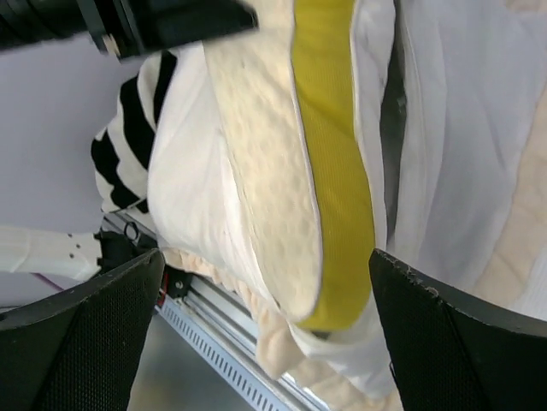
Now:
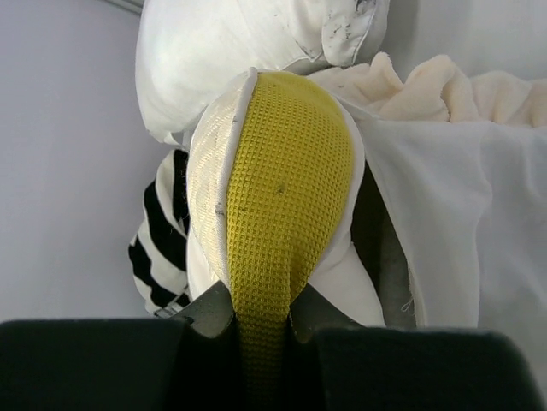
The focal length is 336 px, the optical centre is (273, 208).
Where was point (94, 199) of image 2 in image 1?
[61, 79]
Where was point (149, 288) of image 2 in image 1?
[112, 186]
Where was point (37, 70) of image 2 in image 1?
out of view
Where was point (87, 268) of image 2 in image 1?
[41, 153]
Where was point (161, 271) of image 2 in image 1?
[130, 171]
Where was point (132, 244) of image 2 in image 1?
[98, 138]
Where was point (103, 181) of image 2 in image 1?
[75, 63]
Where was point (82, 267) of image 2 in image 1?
[35, 150]
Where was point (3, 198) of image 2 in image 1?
out of view
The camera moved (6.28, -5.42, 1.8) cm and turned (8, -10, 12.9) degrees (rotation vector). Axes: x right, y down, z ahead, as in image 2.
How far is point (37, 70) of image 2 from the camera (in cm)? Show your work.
In image 1: out of view, so can't triangulate
Estimated depth ~ 69.9 cm
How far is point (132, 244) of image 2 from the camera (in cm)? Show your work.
In image 1: (98, 138)
Lens distortion: small
Without the rotation = (98, 138) rotated by (-8, 10, -12.9) degrees = (163, 220)
Shift in x = 163 - 132 = 31 px
Pixels from centre = 163 - 273 = -110 px
Depth = (focal length * move right - pixels from centre * move ahead) / shift = (336 * 6.28 - (-110) * 1.8) / 31 = (2110.08 - (-198)) / 31 = 2308.08 / 31 = 74.5 cm
